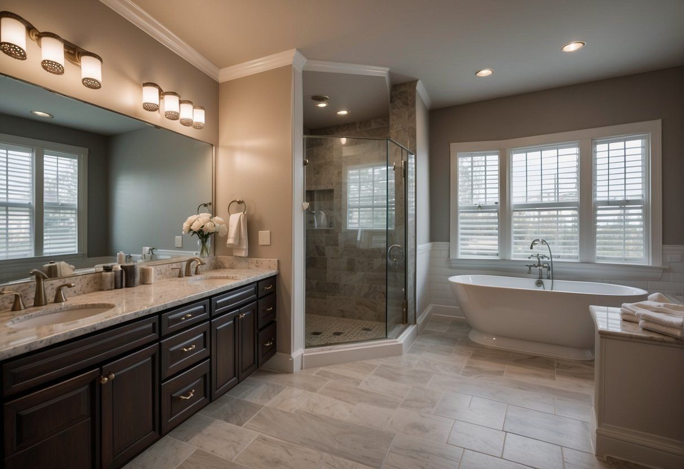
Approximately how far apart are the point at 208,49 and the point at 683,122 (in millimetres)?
4526

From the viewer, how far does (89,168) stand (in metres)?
2.00

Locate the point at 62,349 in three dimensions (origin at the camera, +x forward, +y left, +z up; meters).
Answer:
(1.23, 1.08, -0.44)

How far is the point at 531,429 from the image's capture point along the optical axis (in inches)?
78.2

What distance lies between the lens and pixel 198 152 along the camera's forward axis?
2.88 meters

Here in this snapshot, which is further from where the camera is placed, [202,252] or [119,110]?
[202,252]

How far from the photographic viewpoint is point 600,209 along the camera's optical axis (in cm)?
350

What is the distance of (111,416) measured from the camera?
4.61ft

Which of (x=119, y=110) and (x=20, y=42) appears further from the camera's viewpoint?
(x=119, y=110)

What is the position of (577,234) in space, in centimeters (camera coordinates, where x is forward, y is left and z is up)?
(362, -267, 0)

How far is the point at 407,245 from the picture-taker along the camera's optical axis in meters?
3.54

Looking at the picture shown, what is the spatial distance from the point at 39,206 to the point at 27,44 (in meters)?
0.86

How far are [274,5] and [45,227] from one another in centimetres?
198

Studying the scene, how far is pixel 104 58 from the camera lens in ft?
6.77

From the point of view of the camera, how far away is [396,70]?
3.22m

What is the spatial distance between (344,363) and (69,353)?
7.02ft

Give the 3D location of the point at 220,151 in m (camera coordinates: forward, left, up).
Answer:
(3.03, 1.16, 0.79)

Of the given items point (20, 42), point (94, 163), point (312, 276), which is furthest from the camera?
point (312, 276)

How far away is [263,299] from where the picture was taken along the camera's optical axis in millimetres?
2605

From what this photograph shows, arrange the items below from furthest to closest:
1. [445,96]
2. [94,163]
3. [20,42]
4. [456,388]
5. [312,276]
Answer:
[445,96], [312,276], [456,388], [94,163], [20,42]

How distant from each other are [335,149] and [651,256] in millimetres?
3413

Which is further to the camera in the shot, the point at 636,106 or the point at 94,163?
the point at 636,106

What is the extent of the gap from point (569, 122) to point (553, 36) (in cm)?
132
